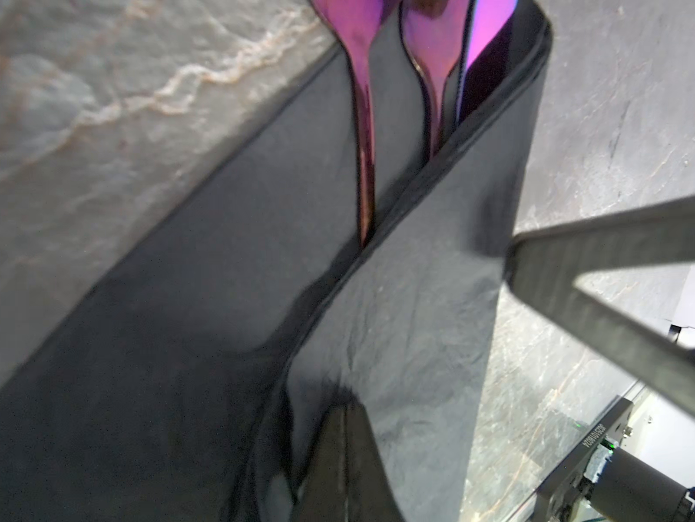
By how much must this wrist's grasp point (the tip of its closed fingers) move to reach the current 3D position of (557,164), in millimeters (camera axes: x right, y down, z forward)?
(102, -92, 45)

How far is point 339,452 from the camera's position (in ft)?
0.241

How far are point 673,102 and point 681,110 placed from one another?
2.3cm

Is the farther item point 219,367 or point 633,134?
point 633,134

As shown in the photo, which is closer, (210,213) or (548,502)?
(210,213)

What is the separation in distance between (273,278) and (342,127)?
0.127ft

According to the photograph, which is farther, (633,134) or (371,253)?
(633,134)

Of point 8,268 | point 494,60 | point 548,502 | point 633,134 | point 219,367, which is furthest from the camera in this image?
point 548,502

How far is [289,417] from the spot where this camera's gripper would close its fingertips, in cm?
2.1

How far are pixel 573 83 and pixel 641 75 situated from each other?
3.11 inches

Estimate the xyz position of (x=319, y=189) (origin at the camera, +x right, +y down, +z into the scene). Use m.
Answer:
(-0.007, -0.017, 0.073)

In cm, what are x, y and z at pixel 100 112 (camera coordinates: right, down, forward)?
(-4.3, -2.4, 5.0)

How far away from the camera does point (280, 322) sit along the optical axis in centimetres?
7.5

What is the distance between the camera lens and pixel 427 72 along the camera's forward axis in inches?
3.17

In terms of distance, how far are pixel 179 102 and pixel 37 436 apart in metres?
0.063

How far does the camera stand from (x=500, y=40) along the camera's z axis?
90mm

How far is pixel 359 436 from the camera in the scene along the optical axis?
7.8 centimetres

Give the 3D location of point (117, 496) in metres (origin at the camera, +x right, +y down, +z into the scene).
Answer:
(-0.050, 0.048, 0.063)

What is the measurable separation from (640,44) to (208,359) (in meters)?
0.244

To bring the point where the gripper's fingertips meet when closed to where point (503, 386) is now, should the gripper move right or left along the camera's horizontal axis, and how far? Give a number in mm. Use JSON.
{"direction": "right", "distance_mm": 89}

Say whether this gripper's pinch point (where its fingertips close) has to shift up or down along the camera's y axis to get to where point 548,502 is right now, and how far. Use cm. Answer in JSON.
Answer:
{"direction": "down", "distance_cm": 13.6}

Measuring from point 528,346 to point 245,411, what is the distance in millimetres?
159

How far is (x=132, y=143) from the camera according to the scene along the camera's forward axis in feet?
0.174

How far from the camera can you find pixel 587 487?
0.934 feet

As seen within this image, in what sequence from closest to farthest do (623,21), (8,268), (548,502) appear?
(8,268) → (623,21) → (548,502)

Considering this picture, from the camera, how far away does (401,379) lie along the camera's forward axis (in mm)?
103

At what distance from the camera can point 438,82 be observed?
83mm
